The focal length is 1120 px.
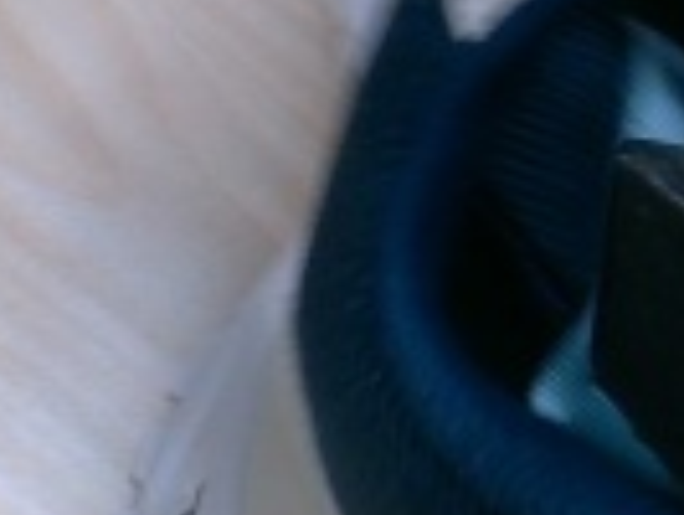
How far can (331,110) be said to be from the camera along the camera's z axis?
200 millimetres

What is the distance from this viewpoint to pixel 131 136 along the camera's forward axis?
0.189 meters

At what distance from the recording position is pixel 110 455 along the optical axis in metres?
0.171

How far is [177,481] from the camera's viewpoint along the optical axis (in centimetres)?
17.0

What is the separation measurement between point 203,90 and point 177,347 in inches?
1.85

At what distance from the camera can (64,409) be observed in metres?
0.171

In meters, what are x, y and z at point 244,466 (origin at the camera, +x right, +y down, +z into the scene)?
(-0.015, 0.030, 0.167)

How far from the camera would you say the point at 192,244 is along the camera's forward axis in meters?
0.185

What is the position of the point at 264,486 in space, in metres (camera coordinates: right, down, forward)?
(-0.012, 0.032, 0.164)

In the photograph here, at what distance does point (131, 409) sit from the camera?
17.4cm

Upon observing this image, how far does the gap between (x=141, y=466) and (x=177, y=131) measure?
0.057m

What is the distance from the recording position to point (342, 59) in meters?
0.204

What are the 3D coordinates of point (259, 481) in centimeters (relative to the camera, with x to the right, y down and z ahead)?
(-1.2, 3.2, 16.5)

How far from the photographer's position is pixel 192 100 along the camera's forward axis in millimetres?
194
